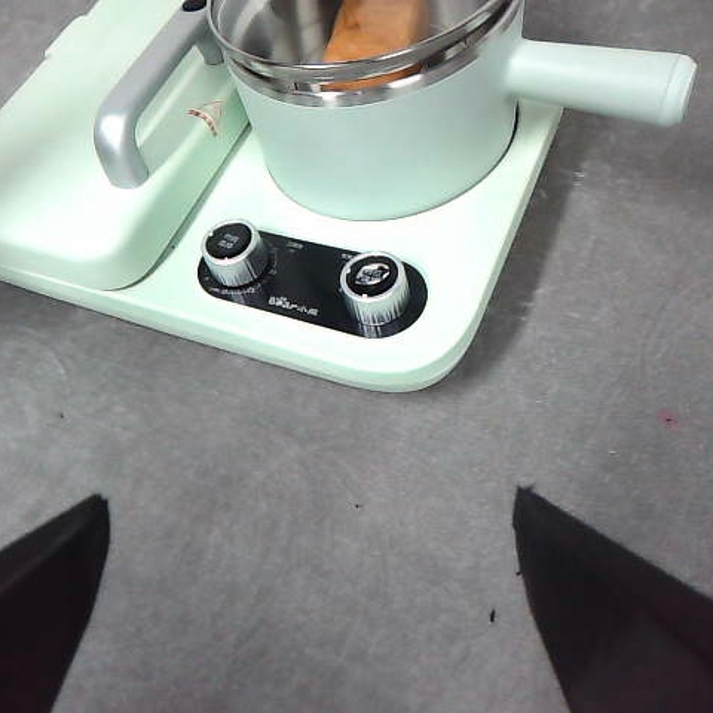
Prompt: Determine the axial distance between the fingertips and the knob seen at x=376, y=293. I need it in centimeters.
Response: Around 21.3 cm forward.

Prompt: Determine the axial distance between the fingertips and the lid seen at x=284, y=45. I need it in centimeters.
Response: Around 30.8 cm forward.

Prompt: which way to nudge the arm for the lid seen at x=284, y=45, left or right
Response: Left, as far as I can tell.

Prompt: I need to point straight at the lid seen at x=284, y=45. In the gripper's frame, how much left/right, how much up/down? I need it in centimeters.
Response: It's 1.5 cm to the left and 9.7 cm up in the gripper's frame.

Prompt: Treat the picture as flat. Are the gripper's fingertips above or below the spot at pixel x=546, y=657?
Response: The gripper's fingertips appear above the spot at pixel x=546, y=657 in the picture.

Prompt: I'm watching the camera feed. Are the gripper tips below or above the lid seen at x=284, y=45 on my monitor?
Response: In the image, the gripper tips are below the lid seen at x=284, y=45.

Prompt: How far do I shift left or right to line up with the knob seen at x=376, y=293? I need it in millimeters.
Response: Approximately 32 mm to the right.

